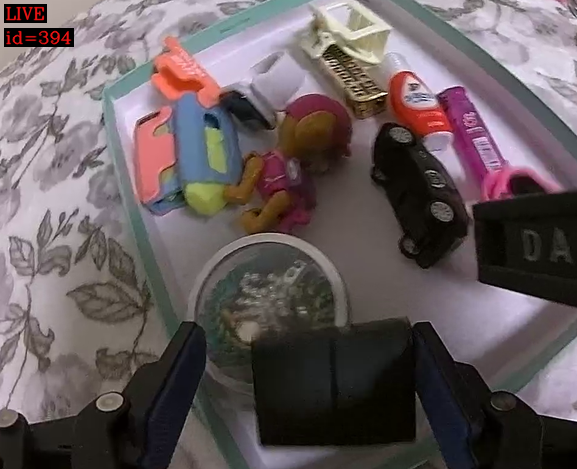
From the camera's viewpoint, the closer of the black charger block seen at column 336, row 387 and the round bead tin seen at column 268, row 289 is the black charger block.
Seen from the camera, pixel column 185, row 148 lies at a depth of 8 inches.
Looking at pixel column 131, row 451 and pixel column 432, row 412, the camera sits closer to pixel column 131, row 451.
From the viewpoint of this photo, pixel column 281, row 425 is 4 inches away.
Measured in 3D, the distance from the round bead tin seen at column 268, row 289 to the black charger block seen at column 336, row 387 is 2 inches.
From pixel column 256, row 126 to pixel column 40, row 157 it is 8 inches.
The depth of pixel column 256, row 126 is 8 inches.
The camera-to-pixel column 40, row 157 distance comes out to 11 inches.
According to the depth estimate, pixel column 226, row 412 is 6 inches from the camera.
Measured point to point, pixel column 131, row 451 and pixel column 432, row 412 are 3 inches apart.
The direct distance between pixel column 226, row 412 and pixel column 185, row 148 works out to 5 inches.
